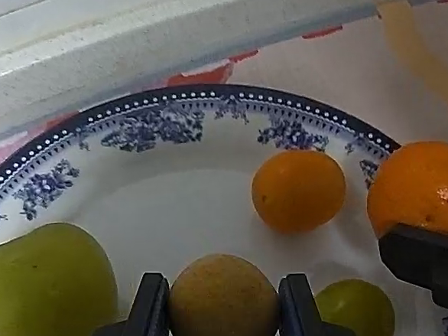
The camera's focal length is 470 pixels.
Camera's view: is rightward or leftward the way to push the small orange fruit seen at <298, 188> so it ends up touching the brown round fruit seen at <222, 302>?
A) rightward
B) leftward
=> B
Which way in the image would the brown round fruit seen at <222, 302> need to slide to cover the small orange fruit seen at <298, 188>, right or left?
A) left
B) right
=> B
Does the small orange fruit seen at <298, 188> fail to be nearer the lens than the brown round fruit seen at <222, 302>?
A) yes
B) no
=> A
